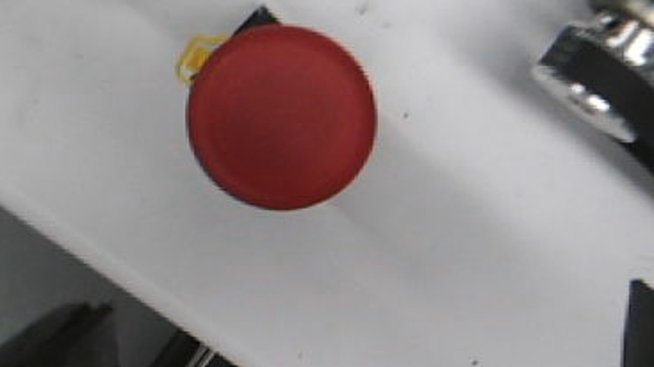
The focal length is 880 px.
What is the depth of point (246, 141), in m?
0.176
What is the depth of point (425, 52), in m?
0.254
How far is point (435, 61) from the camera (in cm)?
25.4
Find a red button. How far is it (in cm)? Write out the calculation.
Position in the image: (280, 109)
Opposite edges: (215, 51), (346, 182)
Span in pixels = √((346 − 215)² + (182 − 51)²) = 185 px
Physical span ≈ 3.7 cm
Distance from the camera = focal length × physical span / span in pixels = 880 × 3.7 / 185 = 17.6 cm
